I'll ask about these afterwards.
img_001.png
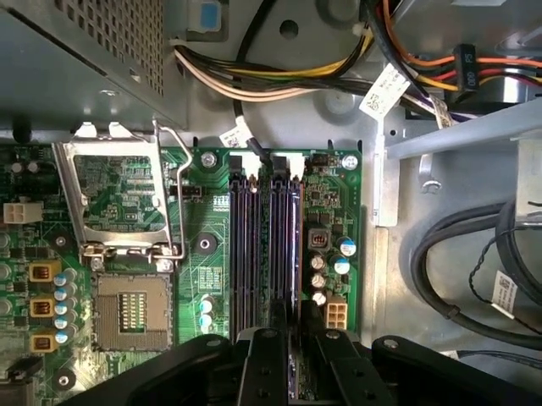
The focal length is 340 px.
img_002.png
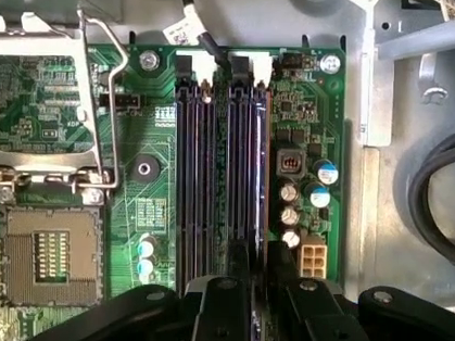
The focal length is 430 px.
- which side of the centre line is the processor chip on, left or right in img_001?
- Left
